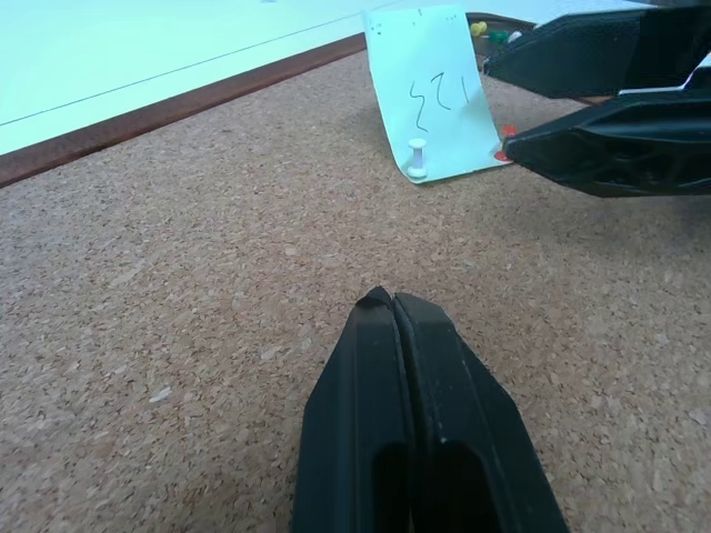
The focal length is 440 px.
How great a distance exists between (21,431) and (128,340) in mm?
27

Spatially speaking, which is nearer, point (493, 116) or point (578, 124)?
point (578, 124)

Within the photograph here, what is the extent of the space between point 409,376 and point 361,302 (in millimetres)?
32

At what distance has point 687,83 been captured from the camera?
0.488 ft

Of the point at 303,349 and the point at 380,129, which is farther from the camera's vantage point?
the point at 380,129

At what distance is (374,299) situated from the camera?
10.0 centimetres

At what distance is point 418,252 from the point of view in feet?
0.433

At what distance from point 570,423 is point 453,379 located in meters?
0.044

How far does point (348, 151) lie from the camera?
0.172m

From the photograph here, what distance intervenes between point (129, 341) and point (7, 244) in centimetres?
5.8

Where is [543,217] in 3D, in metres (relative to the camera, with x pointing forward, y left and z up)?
(0.147, -0.063, 0.018)

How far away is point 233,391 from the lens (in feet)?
0.320

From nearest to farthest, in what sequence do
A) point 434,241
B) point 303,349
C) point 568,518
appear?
point 568,518 < point 303,349 < point 434,241

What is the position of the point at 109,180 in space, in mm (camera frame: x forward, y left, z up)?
(152, 87, 32)

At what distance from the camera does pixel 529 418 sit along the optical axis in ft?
0.315

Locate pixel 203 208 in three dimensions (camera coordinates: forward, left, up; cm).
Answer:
(14.3, 5.0, 2.0)

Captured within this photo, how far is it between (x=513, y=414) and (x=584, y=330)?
0.060 m

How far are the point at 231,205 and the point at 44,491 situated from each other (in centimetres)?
9.1

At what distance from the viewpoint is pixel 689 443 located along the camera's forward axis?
93mm

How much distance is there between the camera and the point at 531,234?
14.0cm

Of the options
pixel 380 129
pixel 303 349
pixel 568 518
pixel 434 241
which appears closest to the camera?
pixel 568 518

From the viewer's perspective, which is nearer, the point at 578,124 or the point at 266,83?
the point at 578,124

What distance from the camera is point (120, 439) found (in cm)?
8.9
